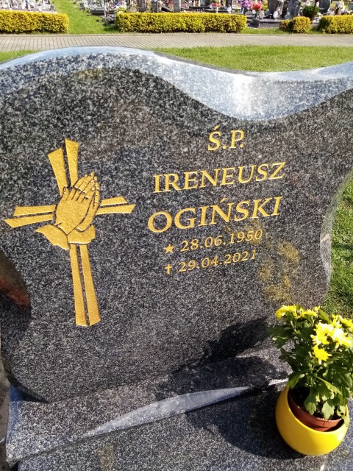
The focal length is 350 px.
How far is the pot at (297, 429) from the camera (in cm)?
86.9
